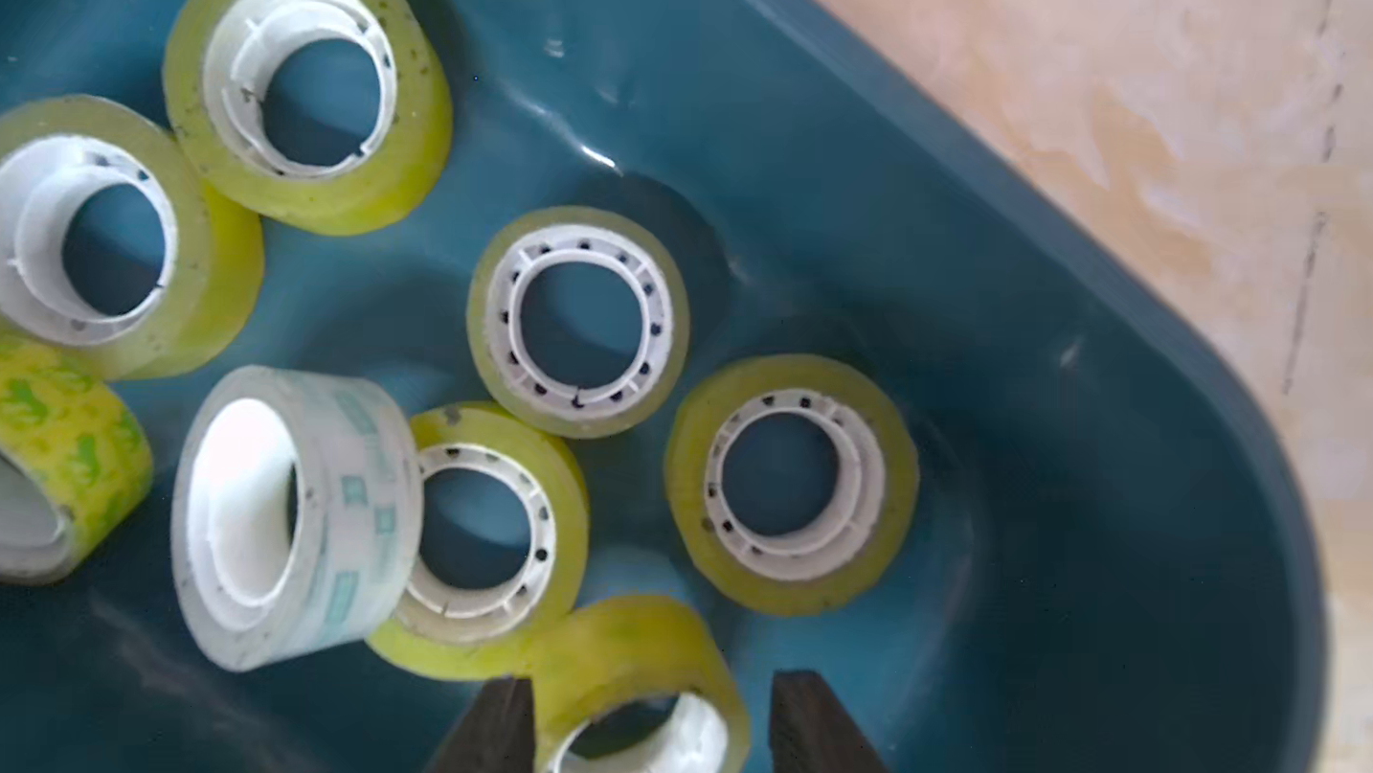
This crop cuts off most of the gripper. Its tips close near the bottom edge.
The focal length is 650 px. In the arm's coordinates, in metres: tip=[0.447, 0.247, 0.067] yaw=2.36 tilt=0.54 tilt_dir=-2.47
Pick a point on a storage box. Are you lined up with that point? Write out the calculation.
Storage box: at (1012, 274)
Spot straight below the gripper: (635, 685)
Gap right in the image ≈ 0.053 m
Gap up in the image ≈ 0.063 m
Image right, in the arm's axes = (cos(yaw), sin(yaw)) = (cos(2.36), sin(2.36)) = (-0.710, 0.704)
Image up, in the arm's axes = (-sin(yaw), cos(yaw)) = (-0.704, -0.710)
Move = gap right * image right + gap up * image up = 0.053 * (-0.710, 0.704) + 0.063 * (-0.704, -0.710) = (-0.082, -0.007) m
New position = tip + move = (0.447, 0.247) + (-0.082, -0.007) = (0.365, 0.240) m
Distance to move = sqrt((-0.082)^2 + (-0.007)^2) = 0.082 m
Lined up (within 0.02 m)? 0.082 >= 0.02, so no
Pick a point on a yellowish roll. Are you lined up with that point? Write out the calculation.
Yellowish roll: at (640, 640)
Spot straight below the gripper: (635, 685)
Gap right in the image ≈ 0.001 m
Gap up in the image ≈ 0.006 m
Image right, in the arm's axes = (cos(yaw), sin(yaw)) = (cos(2.36), sin(2.36)) = (-0.710, 0.704)
Image up, in the arm's axes = (-sin(yaw), cos(yaw)) = (-0.704, -0.710)
Move = gap right * image right + gap up * image up = 0.001 * (-0.710, 0.704) + 0.006 * (-0.704, -0.710) = (-0.005, -0.004) m
New position = tip + move = (0.447, 0.247) + (-0.005, -0.004) = (0.442, 0.243) m
Distance to move = sqrt((-0.005)^2 + (-0.004)^2) = 0.006 m
Lined up (within 0.02 m)? 0.006 < 0.02, so yes
